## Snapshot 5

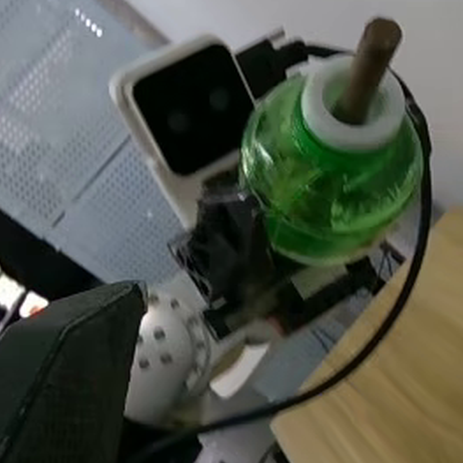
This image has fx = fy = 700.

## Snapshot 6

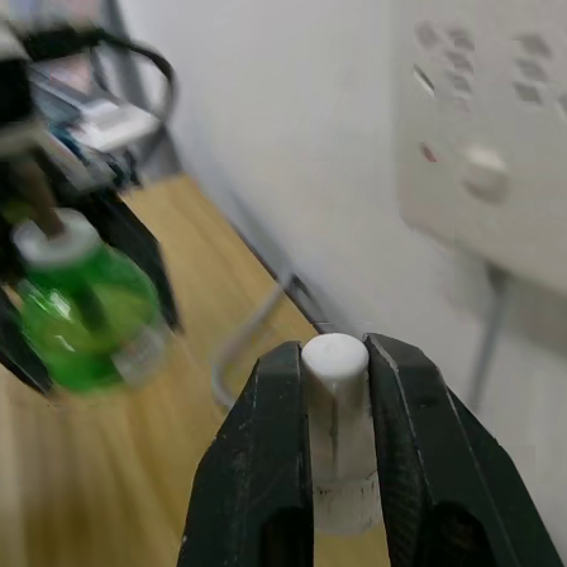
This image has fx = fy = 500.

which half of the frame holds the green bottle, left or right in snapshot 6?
Left.
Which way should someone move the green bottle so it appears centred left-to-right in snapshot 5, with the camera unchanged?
Left.
